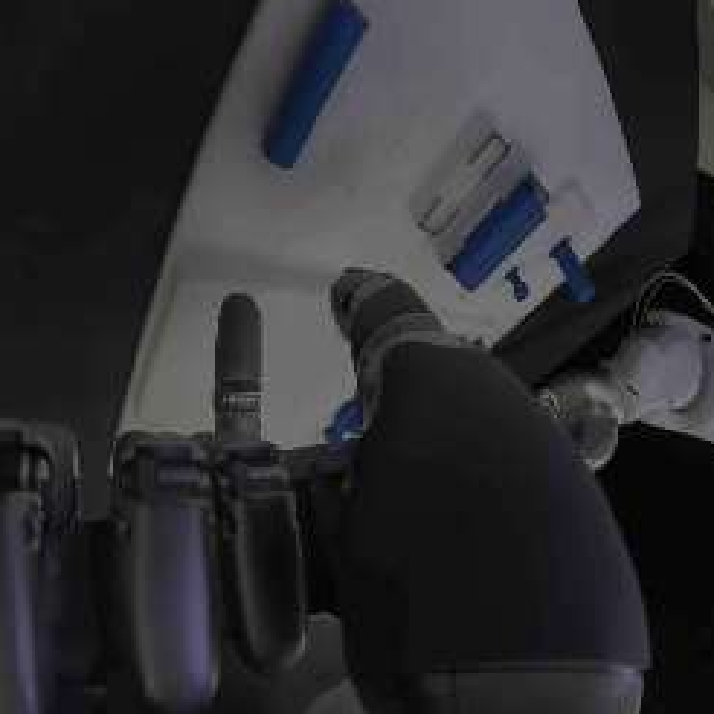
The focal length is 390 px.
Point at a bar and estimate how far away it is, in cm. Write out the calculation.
Location: (314, 79)
Edges: (272, 161), (351, 3)
Span in the image = sqrt((351 - 272)^2 + (161 - 3)^2) = 177 px
Physical span: about 5.0 cm
Depth = focal length * physical span / span in the image = 390 * 5.0 / 177 = 11.0 cm
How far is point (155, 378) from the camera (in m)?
0.21
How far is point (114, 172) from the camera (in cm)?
12.4
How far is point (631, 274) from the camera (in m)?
0.42
